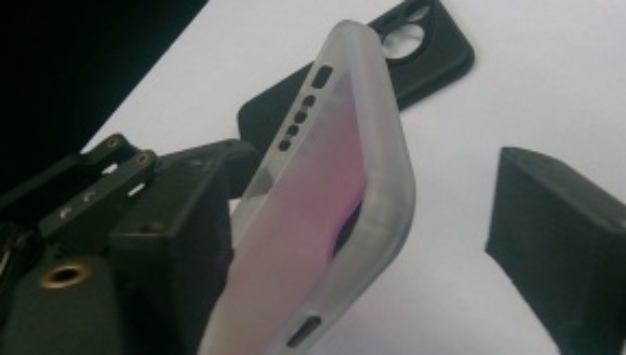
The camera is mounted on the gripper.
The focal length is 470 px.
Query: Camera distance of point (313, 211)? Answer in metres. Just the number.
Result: 0.139
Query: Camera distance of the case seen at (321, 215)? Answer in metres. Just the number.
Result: 0.133
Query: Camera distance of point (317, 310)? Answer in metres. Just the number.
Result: 0.099
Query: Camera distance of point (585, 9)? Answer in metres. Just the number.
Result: 0.257
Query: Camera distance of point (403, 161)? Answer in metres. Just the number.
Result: 0.089
